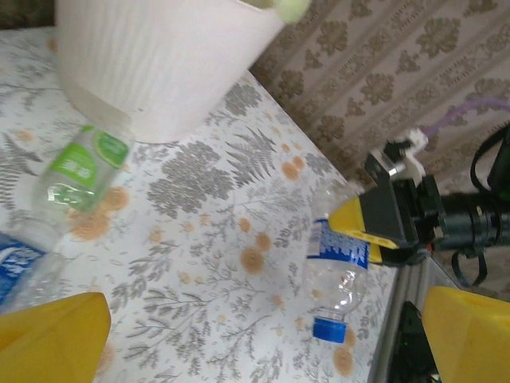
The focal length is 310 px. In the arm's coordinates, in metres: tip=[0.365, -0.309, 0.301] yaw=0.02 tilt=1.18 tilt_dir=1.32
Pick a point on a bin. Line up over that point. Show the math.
Bin: pixel (159, 72)
Where the gripper would land: below the image
Error right in the image ~ -0.041 m
Error up in the image ~ 0.273 m
Image right, in the arm's axes = (cos(yaw), sin(yaw)) = (cos(0.02), sin(0.02)) = (1.000, 0.020)
Image up, in the arm's axes = (-sin(yaw), cos(yaw)) = (-0.020, 1.000)
Move = error right * image right + error up * image up = -0.041 * (1.000, 0.020) + 0.273 * (-0.020, 1.000) = (-0.046, 0.272) m
Target = tip + move = (0.365, -0.309) + (-0.046, 0.272) = (0.319, -0.037) m
Distance to move = sqrt((-0.046)**2 + 0.272**2) = 0.276 m
Lined up before moving (within 0.02 m)? 0.276 >= 0.02, so no
